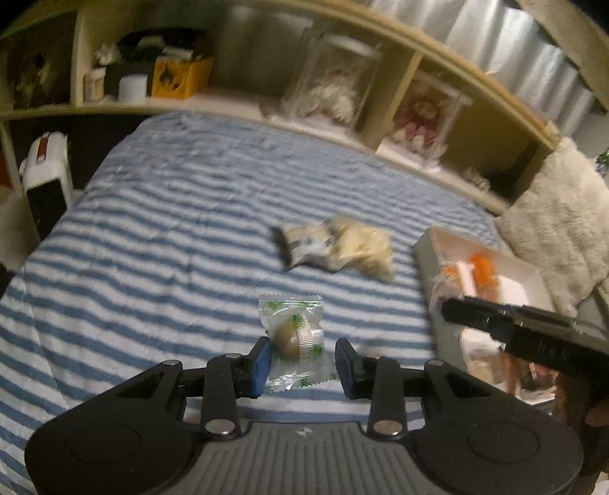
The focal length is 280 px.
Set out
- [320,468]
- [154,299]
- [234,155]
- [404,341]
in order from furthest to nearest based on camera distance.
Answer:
[234,155] → [404,341] → [154,299] → [320,468]

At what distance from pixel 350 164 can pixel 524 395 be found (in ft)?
1.64

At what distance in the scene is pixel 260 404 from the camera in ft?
0.70

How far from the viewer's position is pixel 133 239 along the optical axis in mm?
252

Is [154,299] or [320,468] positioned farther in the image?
[154,299]

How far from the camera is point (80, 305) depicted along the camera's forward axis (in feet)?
0.61

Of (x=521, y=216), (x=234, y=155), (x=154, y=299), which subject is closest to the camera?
(x=154, y=299)

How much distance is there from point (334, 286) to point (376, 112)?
0.43 m

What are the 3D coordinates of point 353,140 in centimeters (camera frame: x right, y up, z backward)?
(11.0, 30.3, -56.6)

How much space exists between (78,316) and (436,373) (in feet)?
0.82

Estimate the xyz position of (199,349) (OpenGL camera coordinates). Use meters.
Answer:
(-0.086, -0.059, -0.219)

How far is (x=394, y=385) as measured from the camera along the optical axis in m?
0.08

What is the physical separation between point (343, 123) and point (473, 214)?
0.37 metres

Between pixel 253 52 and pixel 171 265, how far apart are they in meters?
0.70

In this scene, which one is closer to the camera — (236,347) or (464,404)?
(464,404)

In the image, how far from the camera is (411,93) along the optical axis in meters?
0.54

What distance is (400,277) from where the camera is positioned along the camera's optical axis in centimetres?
37.0

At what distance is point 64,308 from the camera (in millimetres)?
178

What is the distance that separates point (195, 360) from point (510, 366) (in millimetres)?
415

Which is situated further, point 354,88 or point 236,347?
point 354,88

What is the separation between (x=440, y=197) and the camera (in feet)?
1.84

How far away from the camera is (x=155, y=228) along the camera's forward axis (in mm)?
270

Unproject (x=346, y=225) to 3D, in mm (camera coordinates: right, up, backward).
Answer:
(54, 67, -353)
